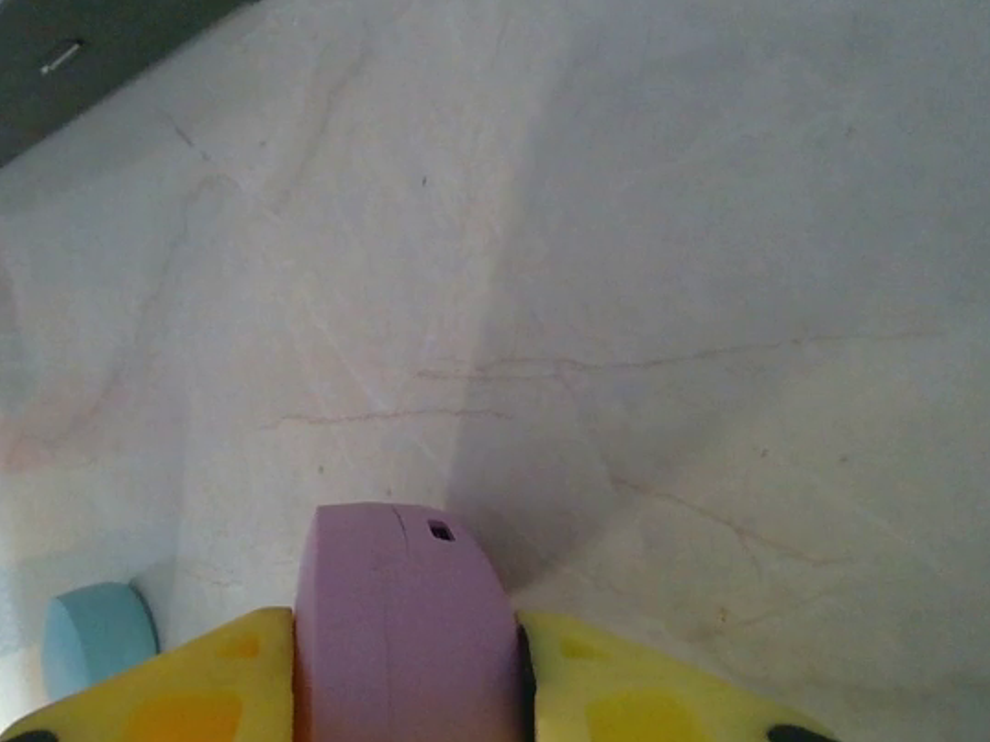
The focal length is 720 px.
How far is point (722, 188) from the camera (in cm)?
8.4
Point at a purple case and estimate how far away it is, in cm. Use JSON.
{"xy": [405, 608], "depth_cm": 8.1}
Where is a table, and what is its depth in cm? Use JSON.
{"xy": [702, 269], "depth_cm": 8.7}
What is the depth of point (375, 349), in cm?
13.3
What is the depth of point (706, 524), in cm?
9.1
